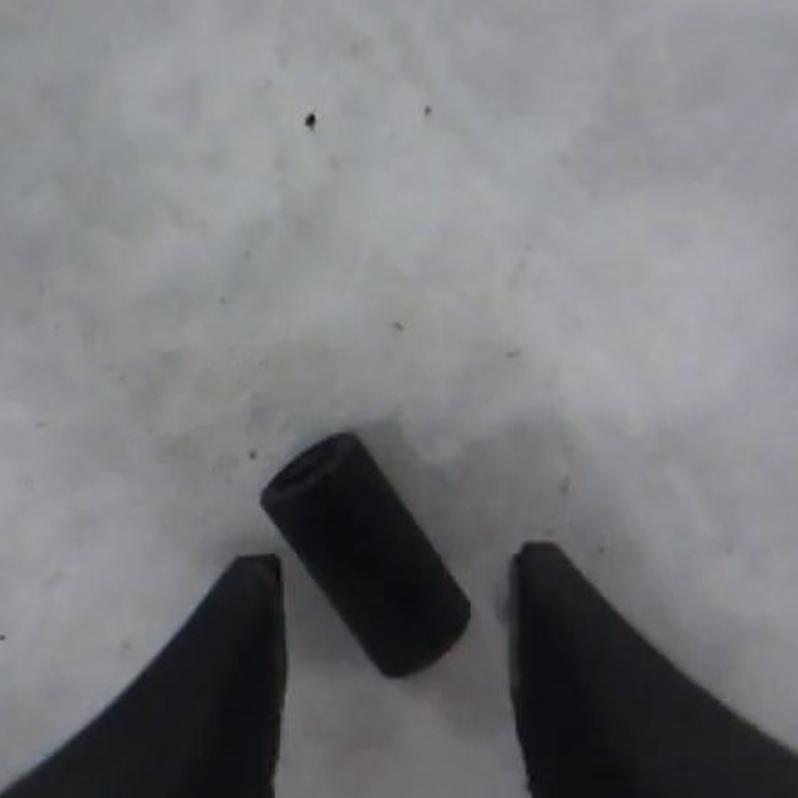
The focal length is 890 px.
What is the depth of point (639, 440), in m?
0.142
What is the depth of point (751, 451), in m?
0.141
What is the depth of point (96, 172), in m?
0.137
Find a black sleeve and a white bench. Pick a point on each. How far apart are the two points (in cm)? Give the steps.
Black sleeve: at (368, 552), depth ≈ 13.1 cm
White bench: at (674, 218), depth ≈ 13.5 cm
Difference in the image plane ≈ 6.8 cm
Depth difference = 13.5 - 13.1 = 0.4 cm
Straight-line distance = √(difference in the image plane² + depth difference²) = √(6.8² + 0.4²) = 6.8 cm
